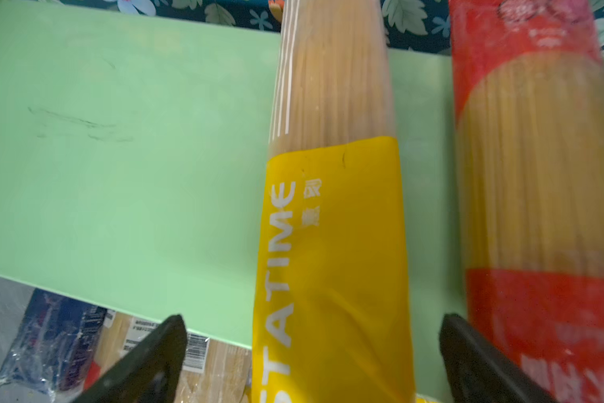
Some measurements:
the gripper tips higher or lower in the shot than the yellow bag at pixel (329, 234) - Lower.
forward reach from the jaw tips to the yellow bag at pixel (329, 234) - 29 millimetres.
